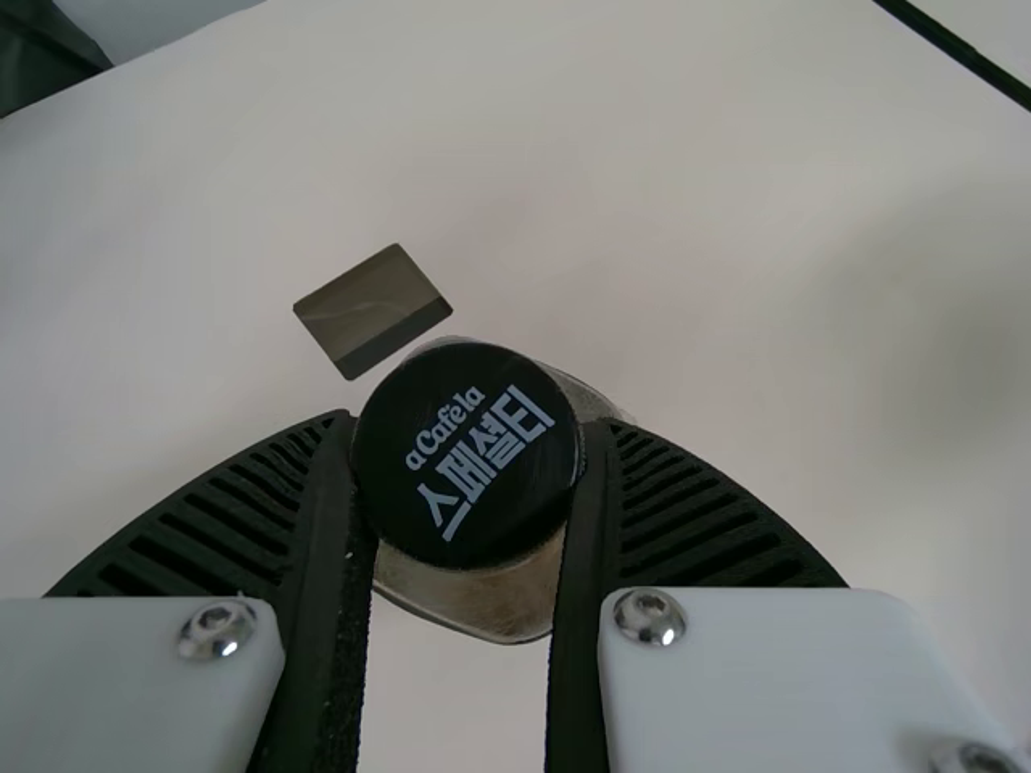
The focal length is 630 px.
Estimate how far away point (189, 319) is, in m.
0.300
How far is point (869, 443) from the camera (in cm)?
28.8
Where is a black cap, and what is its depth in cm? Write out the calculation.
Pixel: (467, 435)
Edge pixels: (436, 565), (495, 346)
Size in the image = √((495 - 436)² + (565 - 346)²) = 227 px
True size ≈ 3.8 cm
Depth = focal length × true size / size in the image = 630 × 3.8 / 227 = 10.5 cm
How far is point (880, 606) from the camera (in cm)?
6.9
